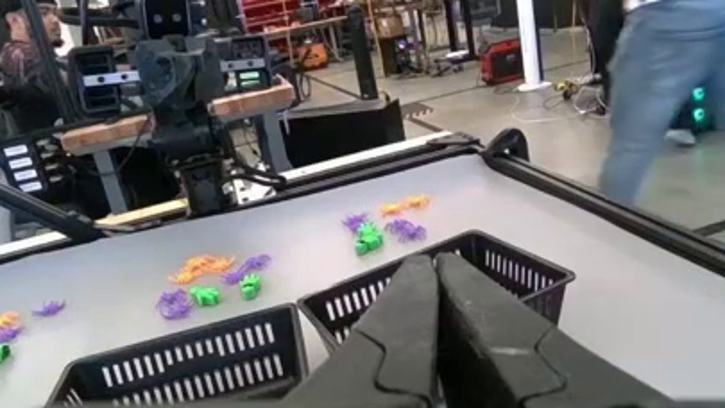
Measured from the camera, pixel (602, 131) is 3581 mm away.
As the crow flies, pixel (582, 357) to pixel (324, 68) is 5122 mm.
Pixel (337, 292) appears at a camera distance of 416 mm.
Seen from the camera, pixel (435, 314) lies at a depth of 80 mm.
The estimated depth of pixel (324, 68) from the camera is 5036 mm.
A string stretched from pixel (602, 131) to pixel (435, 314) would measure 3832 mm.
